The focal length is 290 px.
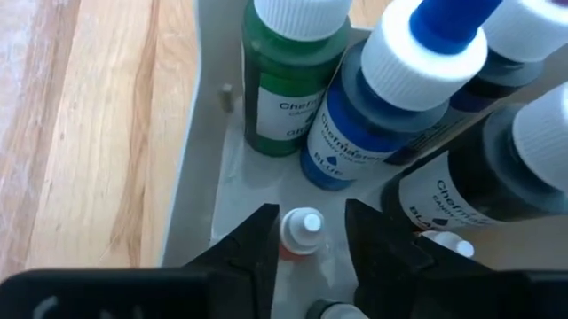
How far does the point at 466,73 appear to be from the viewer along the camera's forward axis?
68 mm

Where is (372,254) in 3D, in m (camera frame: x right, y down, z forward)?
(0.025, 0.027, 0.081)

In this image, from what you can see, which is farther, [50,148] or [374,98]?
[50,148]

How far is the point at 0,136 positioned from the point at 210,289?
17.5cm

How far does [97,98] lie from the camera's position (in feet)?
0.519

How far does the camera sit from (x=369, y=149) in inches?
3.83

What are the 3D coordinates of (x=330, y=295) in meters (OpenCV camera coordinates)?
(0.021, 0.063, 0.134)

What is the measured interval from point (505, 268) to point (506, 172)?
64 millimetres

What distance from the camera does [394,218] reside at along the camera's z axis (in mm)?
138

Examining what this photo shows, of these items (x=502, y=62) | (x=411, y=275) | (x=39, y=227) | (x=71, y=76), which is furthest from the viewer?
(x=71, y=76)

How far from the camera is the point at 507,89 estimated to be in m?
0.093

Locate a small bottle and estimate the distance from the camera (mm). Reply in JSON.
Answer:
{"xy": [300, 232], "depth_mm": 107}

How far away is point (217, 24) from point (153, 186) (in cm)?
8.5

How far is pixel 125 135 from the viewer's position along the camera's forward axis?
0.501 feet

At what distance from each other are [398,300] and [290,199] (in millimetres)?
86

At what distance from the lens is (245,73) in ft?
0.348

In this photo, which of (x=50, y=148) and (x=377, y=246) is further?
(x=50, y=148)

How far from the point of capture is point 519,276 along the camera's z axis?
0.119ft

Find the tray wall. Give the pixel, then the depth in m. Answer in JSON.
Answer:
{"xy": [203, 151], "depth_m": 0.118}
